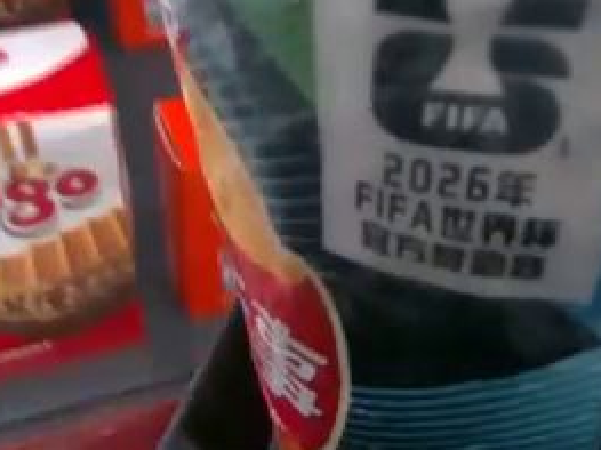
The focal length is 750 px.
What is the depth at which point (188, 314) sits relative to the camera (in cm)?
36.2

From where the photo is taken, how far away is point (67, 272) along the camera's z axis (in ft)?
1.00

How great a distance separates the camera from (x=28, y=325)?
315 millimetres

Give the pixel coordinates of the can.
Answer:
[558, 195]

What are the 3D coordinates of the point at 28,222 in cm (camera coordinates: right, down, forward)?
(-9.6, 0.0, 28.2)

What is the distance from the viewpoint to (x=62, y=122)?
258 millimetres

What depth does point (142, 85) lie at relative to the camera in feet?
1.60

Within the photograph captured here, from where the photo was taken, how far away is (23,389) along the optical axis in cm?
33.5

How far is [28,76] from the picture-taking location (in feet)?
0.85

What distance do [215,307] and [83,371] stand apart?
6.4 centimetres

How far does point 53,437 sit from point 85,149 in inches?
5.19

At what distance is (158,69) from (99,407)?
235mm

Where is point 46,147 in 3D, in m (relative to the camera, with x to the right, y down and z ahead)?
(-0.082, -0.025, 0.262)

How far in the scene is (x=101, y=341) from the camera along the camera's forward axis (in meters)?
0.34
